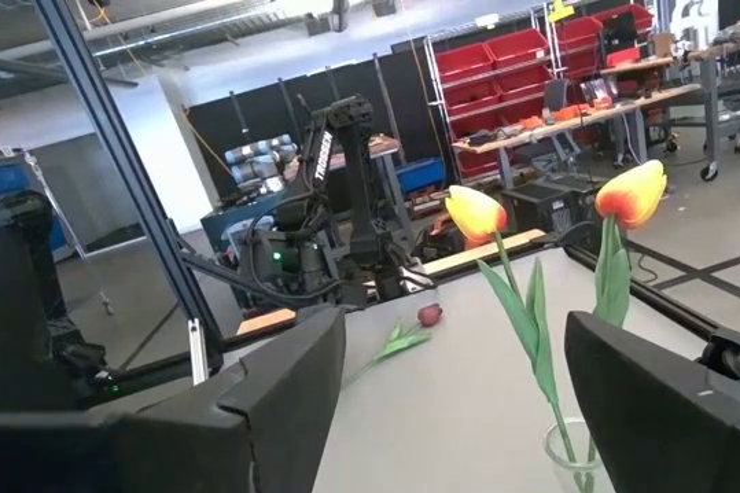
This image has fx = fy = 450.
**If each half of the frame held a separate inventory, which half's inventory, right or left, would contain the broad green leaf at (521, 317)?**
right

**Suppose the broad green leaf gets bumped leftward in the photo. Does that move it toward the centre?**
yes

